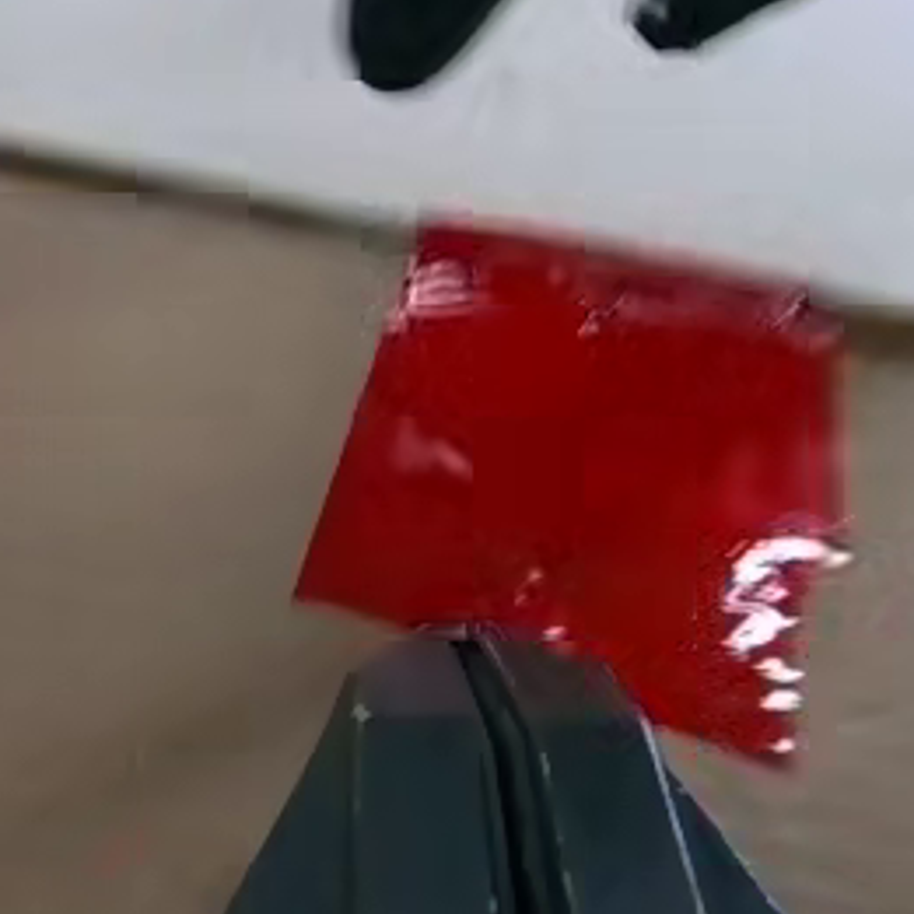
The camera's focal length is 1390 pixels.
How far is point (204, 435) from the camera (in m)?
0.122
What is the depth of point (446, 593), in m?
0.113
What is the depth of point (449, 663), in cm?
8.2
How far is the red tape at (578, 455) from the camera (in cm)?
12.3
